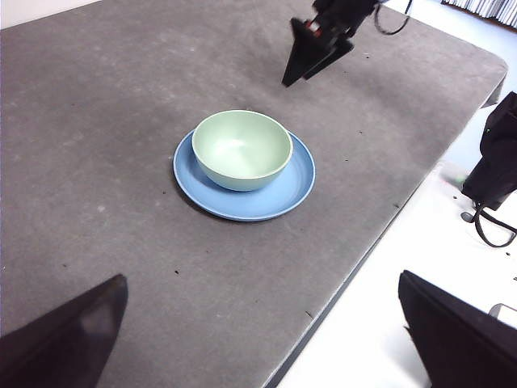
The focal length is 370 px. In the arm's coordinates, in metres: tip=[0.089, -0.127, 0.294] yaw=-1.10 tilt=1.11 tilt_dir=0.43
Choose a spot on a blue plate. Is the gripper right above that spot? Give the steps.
Blue plate: pixel (294, 182)
Going straight down, the gripper lands: below the image
Error right in the image ≈ 0.064 m
Error up in the image ≈ 0.312 m
Image right, in the arm's axes = (cos(yaw), sin(yaw)) = (cos(-1.10), sin(-1.10)) = (0.454, -0.891)
Image up, in the arm's axes = (-sin(yaw), cos(yaw)) = (0.891, 0.454)
Move = error right × image right + error up × image up = 0.064 × (0.454, -0.891) + 0.312 × (0.891, 0.454) = (0.307, 0.085) m
Target = tip + move = (0.089, -0.127) + (0.307, 0.085) = (0.396, -0.042) m
Length of the move = √(0.307² + 0.085²) = 0.319 m
Lined up (within 0.02 m)? 0.319 ≥ 0.02, so no
